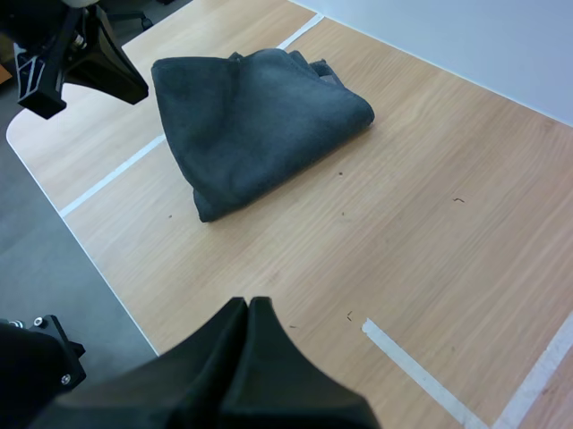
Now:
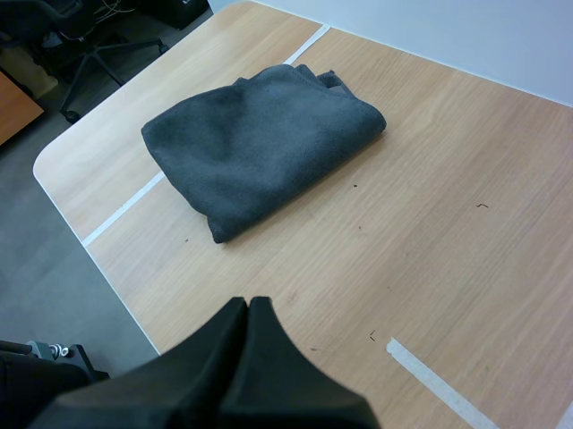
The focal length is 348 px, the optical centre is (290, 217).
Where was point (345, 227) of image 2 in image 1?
[328, 212]
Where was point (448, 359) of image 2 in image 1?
[419, 340]
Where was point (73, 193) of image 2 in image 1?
[51, 162]
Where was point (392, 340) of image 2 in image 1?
[368, 320]
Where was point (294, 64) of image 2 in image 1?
[287, 50]
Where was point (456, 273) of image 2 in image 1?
[430, 261]
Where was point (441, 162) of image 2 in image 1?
[423, 156]
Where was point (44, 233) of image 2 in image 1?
[7, 205]
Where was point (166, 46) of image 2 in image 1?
[149, 21]
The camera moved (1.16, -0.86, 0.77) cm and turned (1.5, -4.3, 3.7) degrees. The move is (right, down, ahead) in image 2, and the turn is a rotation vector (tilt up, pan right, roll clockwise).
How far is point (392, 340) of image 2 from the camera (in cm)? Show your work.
Match in image 1: (368, 320)
Lens distortion: small
Without the rotation = (368, 320) rotated by (-1.5, 4.3, -3.7) degrees = (404, 326)
Parallax in y = 326 - 340 = -14 px
Pixels from centre = 326 - 217 = 109 px
Depth = (focal length * move down - pixels from centre * move ahead) / parallax = (348 * (-0.86) - 109 * 0.77) / (-14) = (-299.28 - 83.93) / (-14) = -383.21 / (-14) = 27.4 cm
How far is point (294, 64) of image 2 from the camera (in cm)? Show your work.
Match in image 1: (287, 50)
Lens distortion: small
Without the rotation = (287, 50) rotated by (-1.5, 4.3, -3.7) degrees = (303, 61)
Parallax in x = 303 - 294 = 9 px, too small to triangulate
Depth by eye: about 47.8 cm
